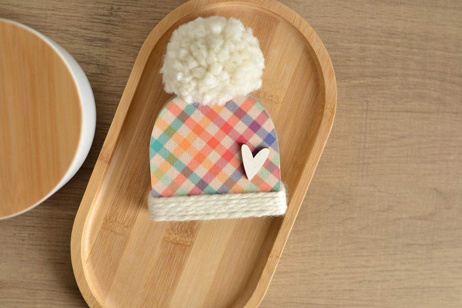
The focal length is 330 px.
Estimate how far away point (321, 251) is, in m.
0.272
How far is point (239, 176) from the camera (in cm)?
22.5
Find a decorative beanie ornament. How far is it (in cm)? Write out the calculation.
Pixel: (214, 128)
Opposite edges: (211, 17), (215, 217)
Size in pixels = √((215 - 211)² + (217 - 17)²) = 200 px
Real size ≈ 13.2 cm
Distance = focal length · real size / size in pixels = 330 · 13.2 / 200 = 21.8 cm
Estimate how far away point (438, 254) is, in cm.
27.9
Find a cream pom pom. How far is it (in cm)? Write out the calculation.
Pixel: (212, 60)
Opposite edges: (160, 70), (262, 53)
Size in pixels = √((262 - 160)² + (70 - 53)²) = 103 px
Real size ≈ 6.2 cm
Distance = focal length · real size / size in pixels = 330 · 6.2 / 103 = 19.9 cm
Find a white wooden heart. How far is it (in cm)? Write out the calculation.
Pixel: (253, 161)
Opposite edges: (248, 180), (261, 149)
Size in pixels = √((261 - 248)² + (180 - 149)²) = 34 px
Real size ≈ 2.2 cm
Distance = focal length · real size / size in pixels = 330 · 2.2 / 34 = 21.4 cm
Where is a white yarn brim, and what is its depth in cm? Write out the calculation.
Pixel: (218, 206)
Opposite edges: (149, 208), (286, 203)
Size in pixels = √((286 - 149)² + (208 - 203)²) = 137 px
Real size ≈ 9.1 cm
Distance = focal length · real size / size in pixels = 330 · 9.1 / 137 = 21.9 cm
